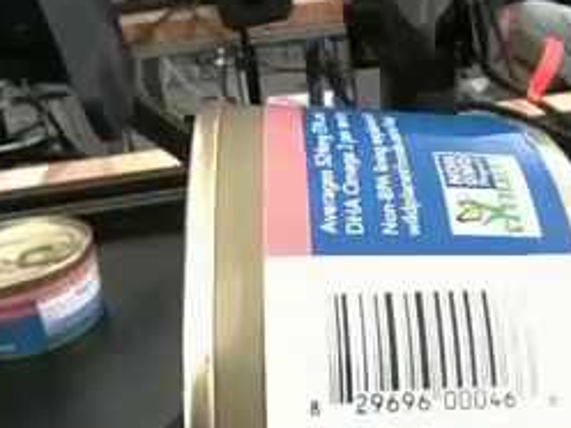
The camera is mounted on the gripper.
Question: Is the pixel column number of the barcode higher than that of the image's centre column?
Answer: Yes

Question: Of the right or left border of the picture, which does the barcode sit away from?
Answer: Left

